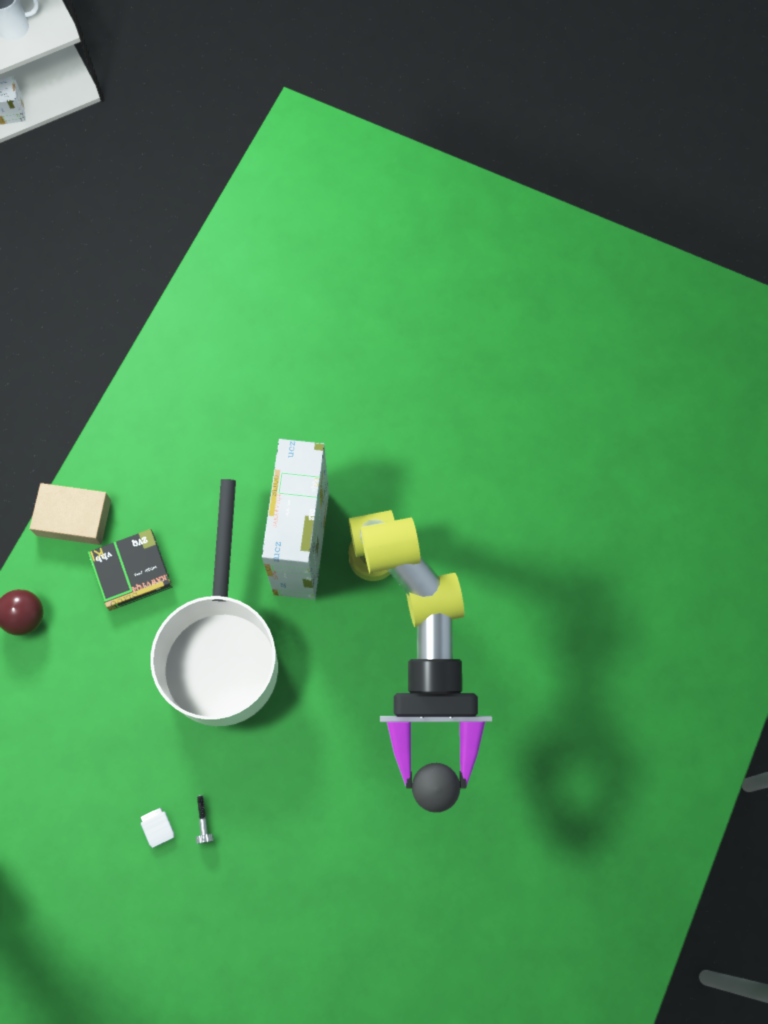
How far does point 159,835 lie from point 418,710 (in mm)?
487

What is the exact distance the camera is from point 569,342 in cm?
189.4

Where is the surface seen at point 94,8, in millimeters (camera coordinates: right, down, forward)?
(-715, -1243, 2951)

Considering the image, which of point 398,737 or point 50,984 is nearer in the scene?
point 398,737

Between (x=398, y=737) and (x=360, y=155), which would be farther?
(x=360, y=155)

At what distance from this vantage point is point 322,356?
6.170 ft

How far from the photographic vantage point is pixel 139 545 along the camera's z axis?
175.7cm

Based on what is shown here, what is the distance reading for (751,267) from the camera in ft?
9.06

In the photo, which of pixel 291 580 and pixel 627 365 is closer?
pixel 291 580

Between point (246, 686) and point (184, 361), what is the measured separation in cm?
52.4

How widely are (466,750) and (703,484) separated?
669 mm

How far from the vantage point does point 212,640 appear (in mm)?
1738

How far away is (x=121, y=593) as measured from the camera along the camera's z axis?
1.74 meters

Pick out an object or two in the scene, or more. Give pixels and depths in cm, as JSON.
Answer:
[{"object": "ball", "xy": [436, 787], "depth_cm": 136.9}]

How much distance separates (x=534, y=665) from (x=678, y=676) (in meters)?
0.21

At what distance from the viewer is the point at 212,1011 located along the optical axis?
1592 millimetres

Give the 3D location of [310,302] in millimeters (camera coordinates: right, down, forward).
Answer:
(-117, -335, 1909)

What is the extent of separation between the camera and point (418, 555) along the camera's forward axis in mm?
1371
